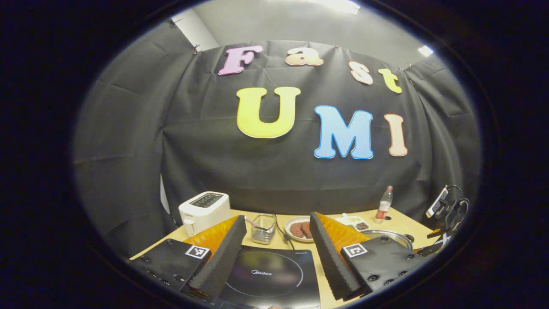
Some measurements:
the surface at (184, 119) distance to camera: 704 mm
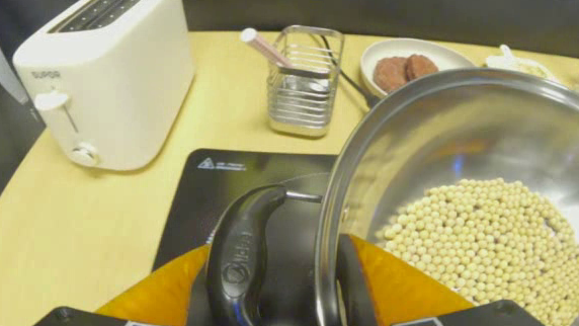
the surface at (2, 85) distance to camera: 532 mm
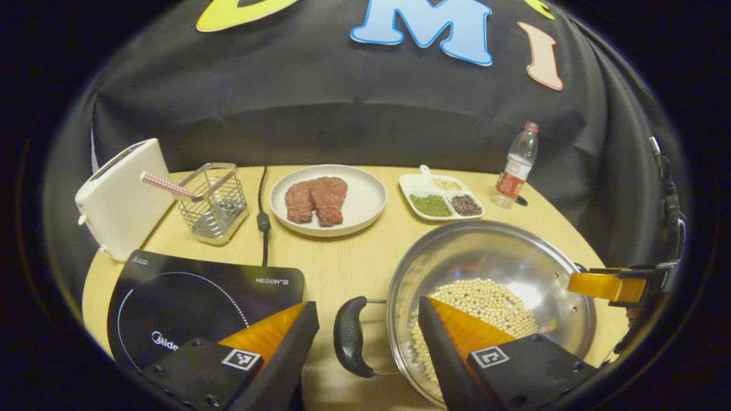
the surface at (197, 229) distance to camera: 268 mm
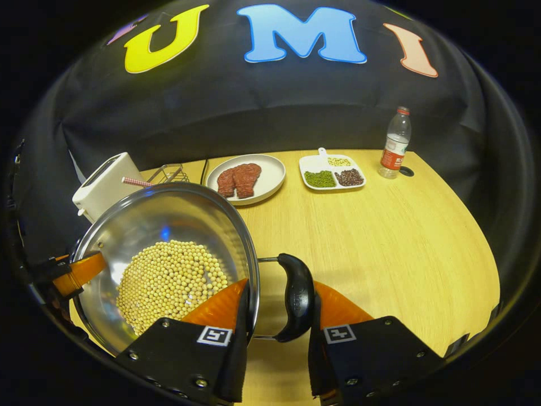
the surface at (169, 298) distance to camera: 161 mm
